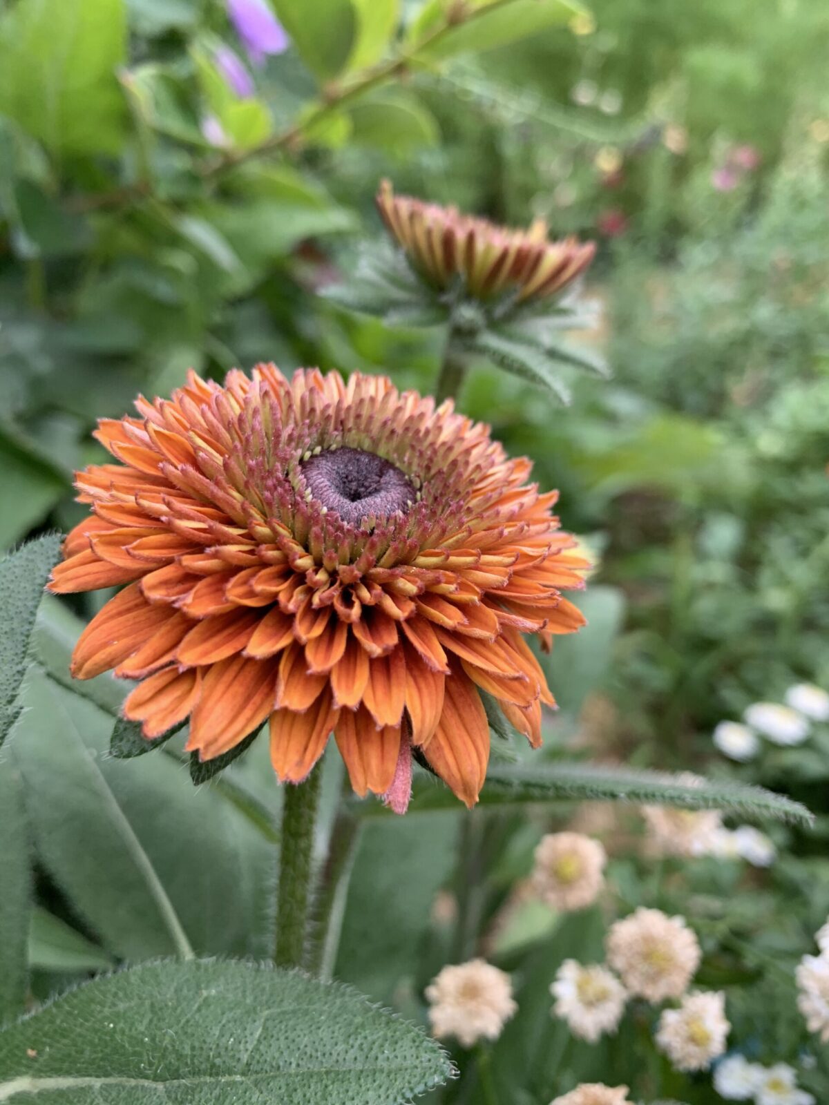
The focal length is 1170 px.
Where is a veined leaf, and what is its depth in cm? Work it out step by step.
Pixel: (611, 789)
Opposite edges: (363, 806), (804, 806)
Size in pixels = 804 − 363 = 441 px
Actual size ≈ 6.6 cm
Depth = focal length × actual size / size in pixels = 1170 × 6.6 / 441 = 17.5 cm
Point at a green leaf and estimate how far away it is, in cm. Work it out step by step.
Pixel: (138, 838)
Opposite edges: (21, 716), (253, 953)
Size in pixels = √((253 − 21)² + (953 − 716)²) = 332 px
Actual size ≈ 5.9 cm
Depth = focal length × actual size / size in pixels = 1170 × 5.9 / 332 = 20.8 cm
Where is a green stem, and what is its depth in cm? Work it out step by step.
Pixel: (296, 869)
Opposite edges: (287, 966), (318, 765)
Size in pixels = √((318 − 287)² + (966 − 765)²) = 203 px
Actual size ≈ 3.0 cm
Depth = focal length × actual size / size in pixels = 1170 × 3.0 / 203 = 17.3 cm
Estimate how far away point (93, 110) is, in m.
0.279
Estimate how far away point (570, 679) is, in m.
0.283
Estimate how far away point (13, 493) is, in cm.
26.5
